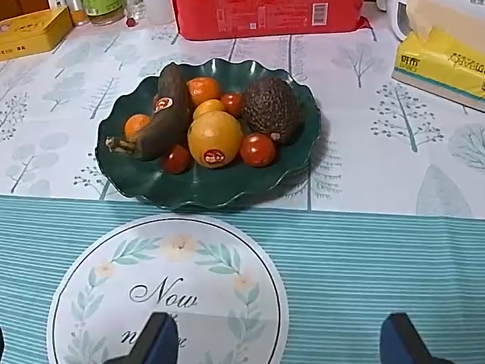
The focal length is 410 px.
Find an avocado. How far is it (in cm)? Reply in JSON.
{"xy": [272, 110], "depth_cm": 39.2}
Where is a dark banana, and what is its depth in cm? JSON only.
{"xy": [166, 113], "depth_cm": 38.6}
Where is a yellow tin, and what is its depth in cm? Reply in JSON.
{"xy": [25, 36], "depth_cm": 59.0}
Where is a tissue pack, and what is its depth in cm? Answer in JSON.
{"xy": [453, 66], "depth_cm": 45.0}
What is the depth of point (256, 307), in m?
0.318
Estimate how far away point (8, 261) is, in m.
0.344
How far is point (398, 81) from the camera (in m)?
0.510
